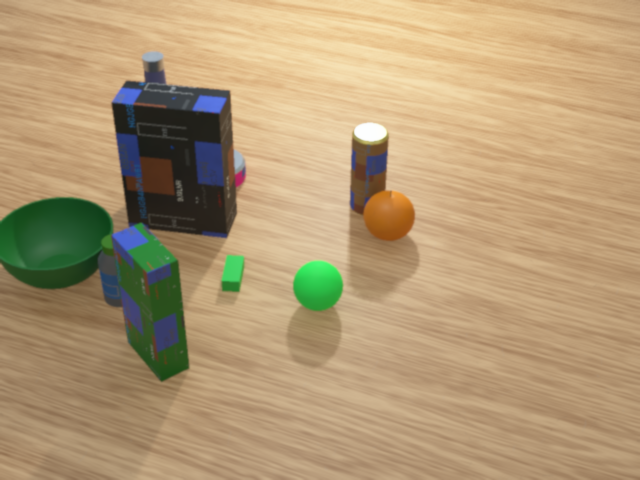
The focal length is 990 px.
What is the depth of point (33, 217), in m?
1.392
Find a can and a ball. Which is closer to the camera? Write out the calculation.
Can: pixel (367, 164), depth ≈ 141.8 cm
Ball: pixel (318, 285), depth ≈ 127.1 cm
Depths: 127.1 < 141.8
Answer: ball
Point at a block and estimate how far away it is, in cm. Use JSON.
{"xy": [233, 273], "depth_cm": 134.5}
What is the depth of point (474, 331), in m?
1.287
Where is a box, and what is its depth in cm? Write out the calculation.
Location: (151, 300)
Edges: (140, 223), (165, 379)
Apparent size = √((165 - 140)² + (379 - 223)²) = 158 px
Physical size ≈ 19.6 cm
Distance = focal length · physical size / apparent size = 990 · 19.6 / 158 = 122.8 cm
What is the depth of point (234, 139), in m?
1.644
